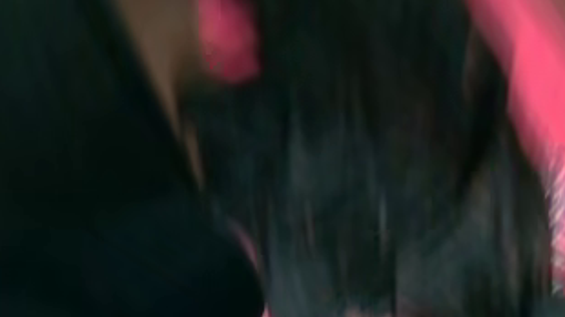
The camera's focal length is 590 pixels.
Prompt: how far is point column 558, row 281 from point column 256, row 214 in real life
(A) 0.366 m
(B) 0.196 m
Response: (B)

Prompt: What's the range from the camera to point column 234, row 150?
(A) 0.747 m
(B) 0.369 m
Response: (B)

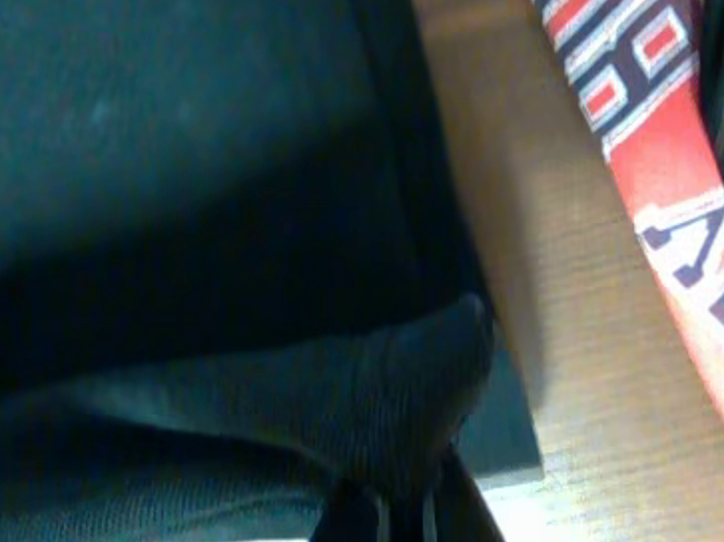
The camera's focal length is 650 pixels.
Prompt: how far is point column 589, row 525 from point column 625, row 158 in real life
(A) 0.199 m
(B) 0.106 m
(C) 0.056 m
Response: (B)

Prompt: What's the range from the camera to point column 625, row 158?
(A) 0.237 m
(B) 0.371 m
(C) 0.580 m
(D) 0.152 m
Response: (D)

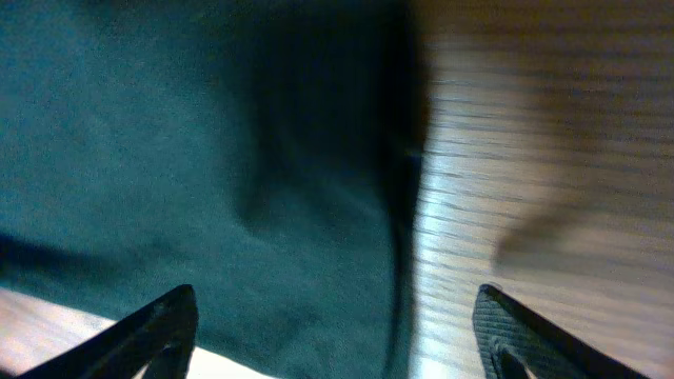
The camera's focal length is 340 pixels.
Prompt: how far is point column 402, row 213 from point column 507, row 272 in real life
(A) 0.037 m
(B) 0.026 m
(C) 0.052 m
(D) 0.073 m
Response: (A)

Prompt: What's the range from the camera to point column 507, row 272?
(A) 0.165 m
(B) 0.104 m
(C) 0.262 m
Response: (B)

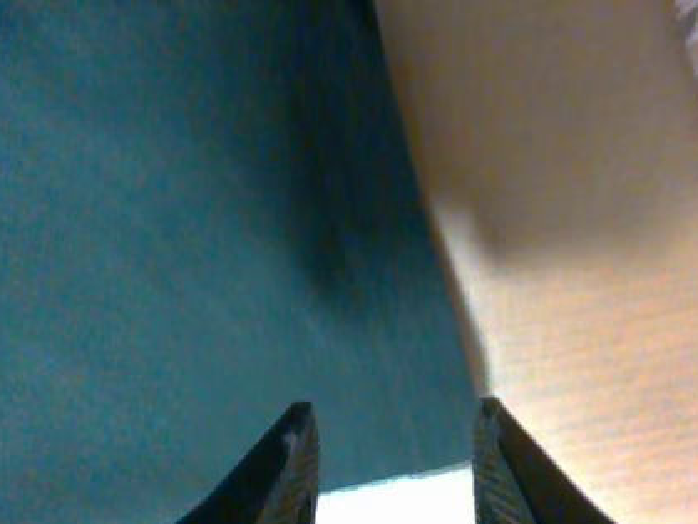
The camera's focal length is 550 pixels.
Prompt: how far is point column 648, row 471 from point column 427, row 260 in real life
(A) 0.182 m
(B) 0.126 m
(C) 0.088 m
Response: (C)

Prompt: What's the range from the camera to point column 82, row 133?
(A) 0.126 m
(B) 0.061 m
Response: (A)

